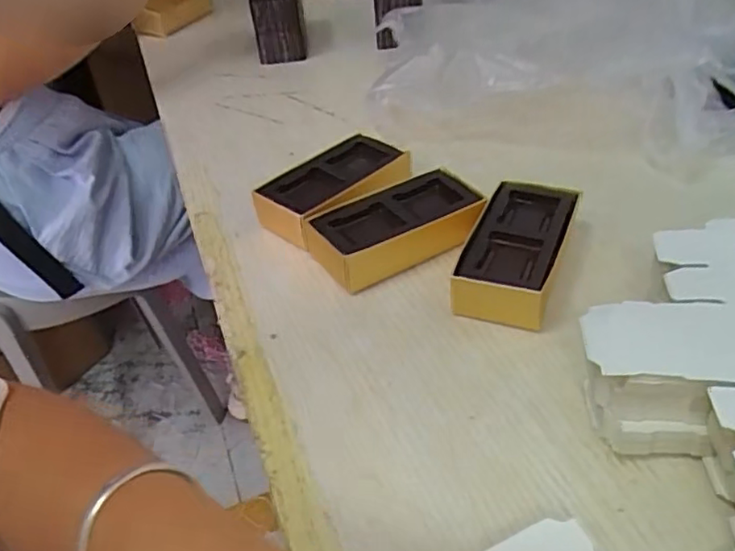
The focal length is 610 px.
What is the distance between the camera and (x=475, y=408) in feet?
1.06

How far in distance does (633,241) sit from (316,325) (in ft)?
0.76

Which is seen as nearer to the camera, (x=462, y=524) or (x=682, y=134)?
(x=462, y=524)

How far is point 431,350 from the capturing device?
14.07 inches

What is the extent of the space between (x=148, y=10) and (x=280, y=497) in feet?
2.40

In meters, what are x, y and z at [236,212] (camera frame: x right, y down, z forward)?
(-0.103, -0.050, 0.487)

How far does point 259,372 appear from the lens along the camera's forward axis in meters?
0.35

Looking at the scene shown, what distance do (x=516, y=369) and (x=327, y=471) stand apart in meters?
0.12

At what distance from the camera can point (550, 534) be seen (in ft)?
0.83

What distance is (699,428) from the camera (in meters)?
0.28

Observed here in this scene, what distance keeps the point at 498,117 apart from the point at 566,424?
30.4cm

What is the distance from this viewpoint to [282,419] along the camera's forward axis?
329mm

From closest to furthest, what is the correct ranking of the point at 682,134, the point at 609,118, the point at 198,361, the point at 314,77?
the point at 682,134, the point at 609,118, the point at 314,77, the point at 198,361

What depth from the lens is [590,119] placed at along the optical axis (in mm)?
525

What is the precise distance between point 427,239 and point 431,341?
0.250 feet

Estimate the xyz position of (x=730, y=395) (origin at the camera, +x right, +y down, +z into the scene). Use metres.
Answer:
(0.154, 0.051, 0.253)

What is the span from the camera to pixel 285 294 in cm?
40.7

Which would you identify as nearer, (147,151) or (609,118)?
(609,118)

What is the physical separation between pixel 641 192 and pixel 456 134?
0.549 feet

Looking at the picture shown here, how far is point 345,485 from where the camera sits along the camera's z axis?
0.966ft

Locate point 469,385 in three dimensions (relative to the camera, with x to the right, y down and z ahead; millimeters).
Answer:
(57, 61, 334)

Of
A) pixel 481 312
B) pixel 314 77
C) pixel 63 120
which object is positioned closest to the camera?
pixel 481 312
